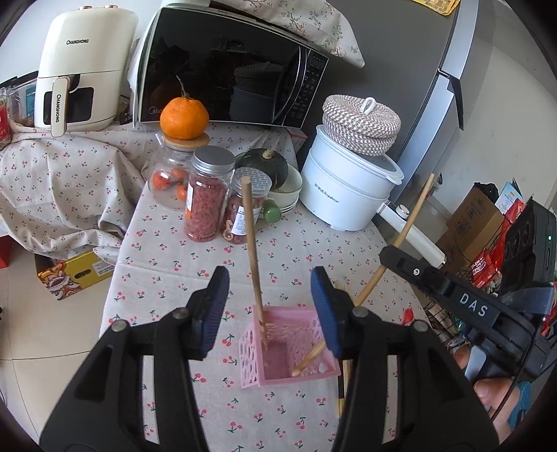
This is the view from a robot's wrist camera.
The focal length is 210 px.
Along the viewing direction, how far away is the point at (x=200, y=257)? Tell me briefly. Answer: 31.6 cm from the camera.
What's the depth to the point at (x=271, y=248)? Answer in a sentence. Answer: I'd say 37.9 cm.
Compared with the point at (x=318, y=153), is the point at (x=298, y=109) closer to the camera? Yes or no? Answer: No
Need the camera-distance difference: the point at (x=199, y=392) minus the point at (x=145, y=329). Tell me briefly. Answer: By about 10.4 cm.
